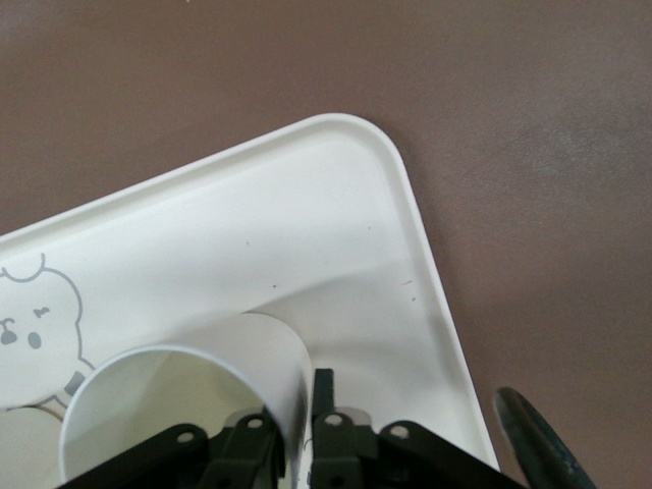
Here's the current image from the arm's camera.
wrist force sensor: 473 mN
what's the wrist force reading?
473 mN
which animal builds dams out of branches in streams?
The beaver
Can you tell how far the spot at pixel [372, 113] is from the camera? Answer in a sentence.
Looking through the camera, the spot at pixel [372, 113] is about 18.6 cm away.
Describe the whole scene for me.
A white tray with rounded corners and a grey cartoon animal printed on it sits on a plain brown surface. A white cup-like container lies on its side on the tray, with black gripper parts right by its rim at the bottom of the frame. A dark, rounded object also pokes in at the lower right.
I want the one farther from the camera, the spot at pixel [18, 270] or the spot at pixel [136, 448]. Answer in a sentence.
Comparing the spot at pixel [136, 448] and the spot at pixel [18, 270], the more distant object is the spot at pixel [18, 270].
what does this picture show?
A black gripper is at a white cup-shaped container on a white tray with a cartoon print, on a brown surface.
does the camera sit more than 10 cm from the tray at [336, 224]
yes
